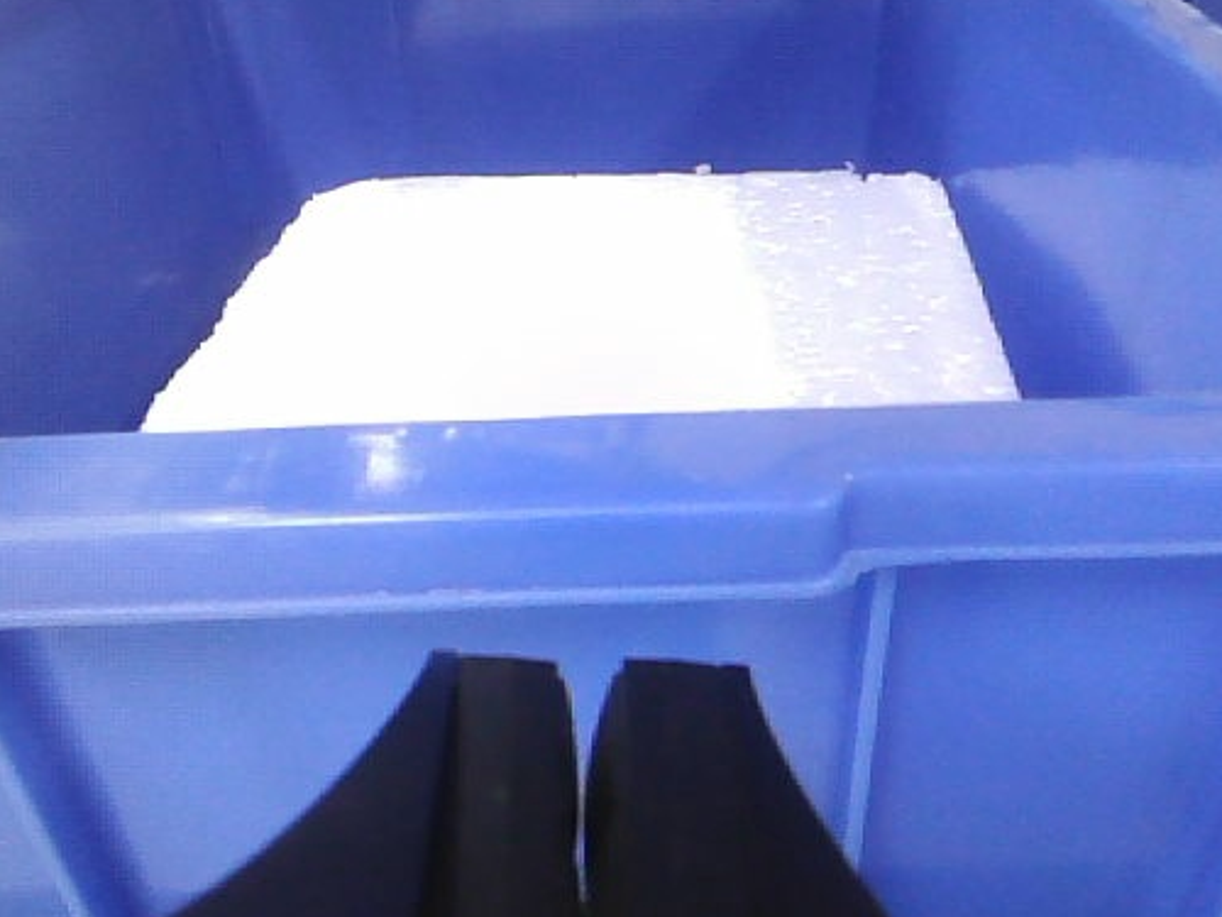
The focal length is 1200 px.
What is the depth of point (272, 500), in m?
0.14
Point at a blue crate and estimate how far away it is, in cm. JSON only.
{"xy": [1049, 639], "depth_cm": 18.1}
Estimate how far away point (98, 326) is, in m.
0.41
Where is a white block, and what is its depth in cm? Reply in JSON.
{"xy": [658, 248], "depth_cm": 41.4}
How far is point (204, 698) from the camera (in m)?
0.18
